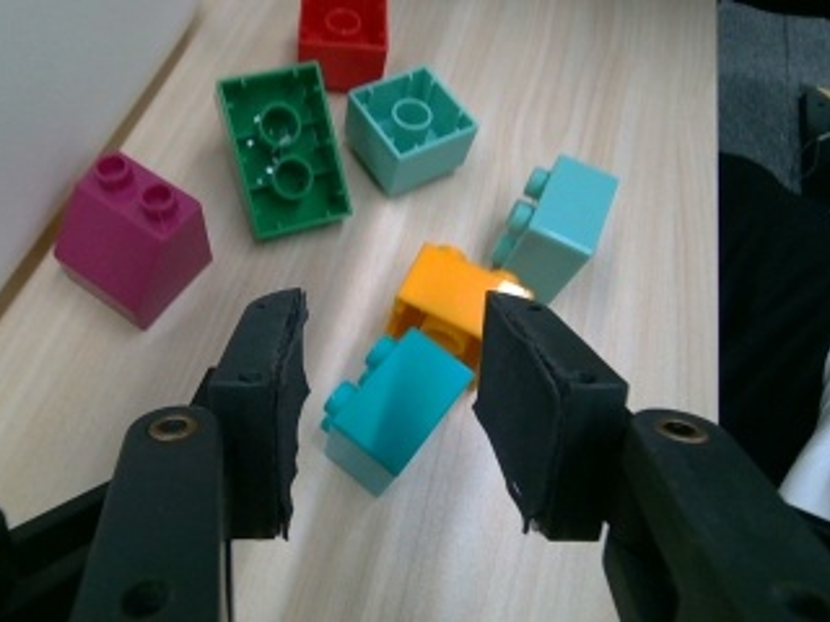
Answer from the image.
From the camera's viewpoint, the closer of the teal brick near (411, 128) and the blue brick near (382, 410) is the blue brick.
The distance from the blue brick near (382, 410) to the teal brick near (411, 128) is 10 cm.
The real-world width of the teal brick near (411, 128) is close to 4 cm.
